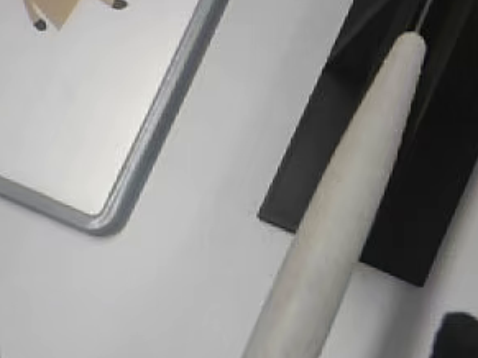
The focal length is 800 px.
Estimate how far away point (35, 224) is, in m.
0.377
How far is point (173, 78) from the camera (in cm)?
37.3
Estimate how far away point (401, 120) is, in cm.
22.8
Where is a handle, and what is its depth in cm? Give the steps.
Position in the image: (298, 314)
Edge pixels: (294, 238), (355, 263)
Span in the image = √((355 - 294)² + (263 - 238)²) = 66 px
Physical span ≈ 1.8 cm
Depth = focal length · physical span / span in the image = 800 · 1.8 / 66 = 21.8 cm
